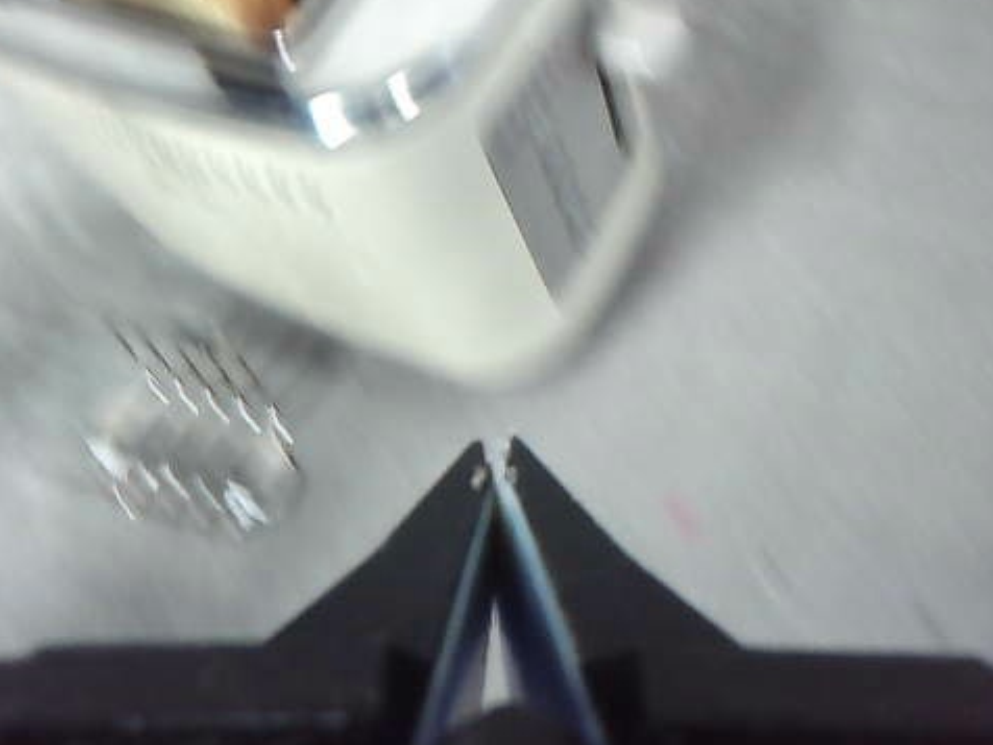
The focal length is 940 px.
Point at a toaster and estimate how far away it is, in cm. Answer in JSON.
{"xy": [422, 172], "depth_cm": 28.1}
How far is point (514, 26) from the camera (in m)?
0.279
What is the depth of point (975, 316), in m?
0.372
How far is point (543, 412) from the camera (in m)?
0.401
